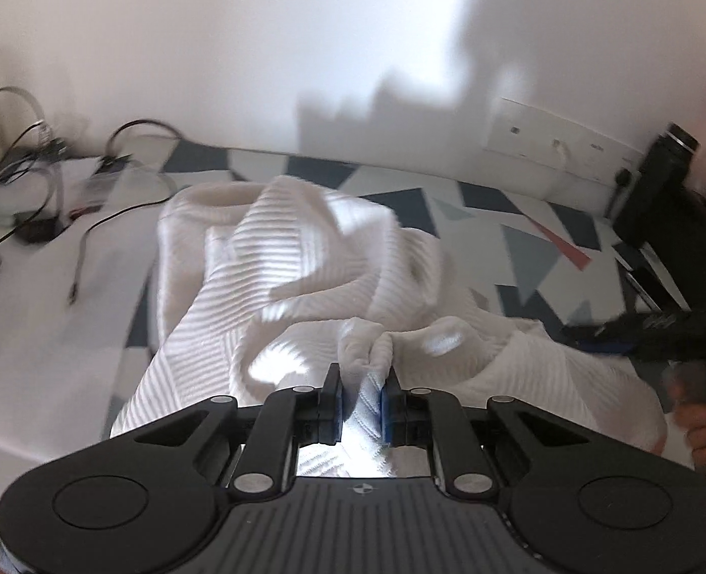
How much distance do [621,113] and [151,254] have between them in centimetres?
75.2

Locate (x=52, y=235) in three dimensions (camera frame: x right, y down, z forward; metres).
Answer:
(-0.375, -0.065, 0.363)

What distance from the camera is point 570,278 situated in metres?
0.483

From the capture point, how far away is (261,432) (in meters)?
0.079

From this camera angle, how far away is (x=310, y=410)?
10.1cm

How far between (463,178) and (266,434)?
1.980ft

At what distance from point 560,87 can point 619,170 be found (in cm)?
22.6

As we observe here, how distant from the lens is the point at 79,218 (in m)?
0.399

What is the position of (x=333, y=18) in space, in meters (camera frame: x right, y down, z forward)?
(-0.028, -0.361, 0.420)

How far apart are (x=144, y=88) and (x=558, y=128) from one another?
2.182ft

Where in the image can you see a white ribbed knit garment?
[310,273]

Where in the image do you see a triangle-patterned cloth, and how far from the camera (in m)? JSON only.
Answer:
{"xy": [527, 248], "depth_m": 0.509}

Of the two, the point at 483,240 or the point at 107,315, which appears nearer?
the point at 107,315

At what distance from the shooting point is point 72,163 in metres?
0.478

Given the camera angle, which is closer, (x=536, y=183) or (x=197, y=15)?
(x=197, y=15)

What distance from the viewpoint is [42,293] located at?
0.310 metres

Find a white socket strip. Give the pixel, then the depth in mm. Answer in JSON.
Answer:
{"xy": [557, 140], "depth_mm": 543}

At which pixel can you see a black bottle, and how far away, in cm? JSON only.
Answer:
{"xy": [663, 172], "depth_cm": 48.5}

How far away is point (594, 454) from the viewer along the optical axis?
6.2 centimetres

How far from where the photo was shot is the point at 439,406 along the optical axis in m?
0.094

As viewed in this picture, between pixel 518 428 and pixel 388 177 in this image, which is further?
pixel 388 177
